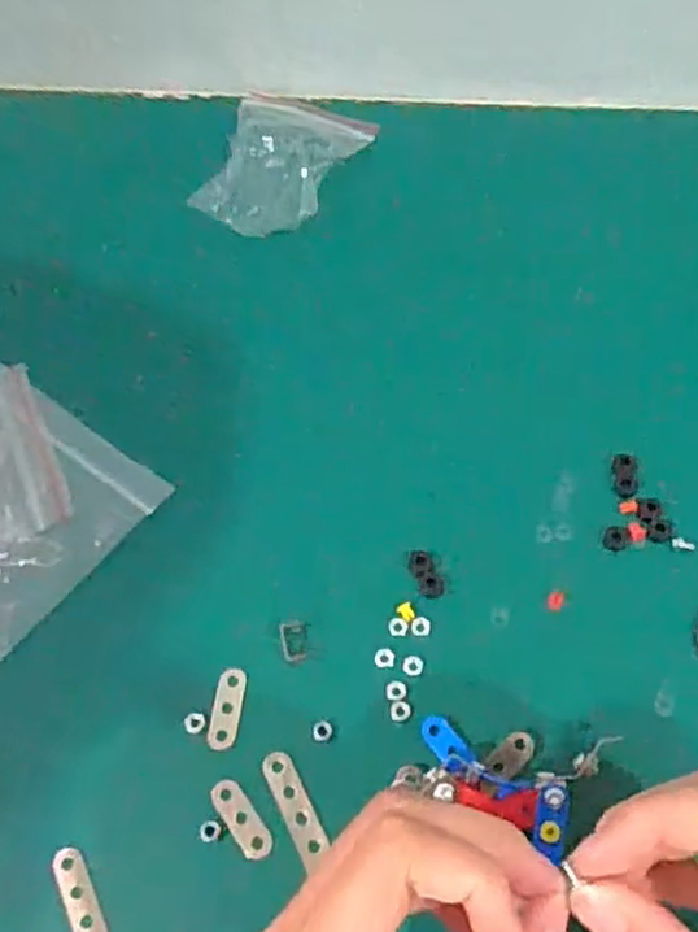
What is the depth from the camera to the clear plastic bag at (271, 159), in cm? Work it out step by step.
Opposite edges: (312, 105), (242, 236)
Actual size parallel to the image plane ≈ 7.9 cm
Apparent size = sqrt((312 - 242)^2 + (236 - 105)^2) = 149 px
Focal length ≈ 860 px
Depth = focal length * actual size / apparent size = 860 * 7.9 / 149 = 45.6 cm
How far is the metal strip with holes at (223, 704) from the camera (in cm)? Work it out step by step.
Opposite edges: (235, 668), (218, 751)
Actual size parallel to the image plane ≈ 3.1 cm
Apparent size = sqrt((235 - 218)^2 + (751 - 668)^2) = 85 px
Depth = focal length * actual size / apparent size = 860 * 3.1 / 85 = 31.4 cm
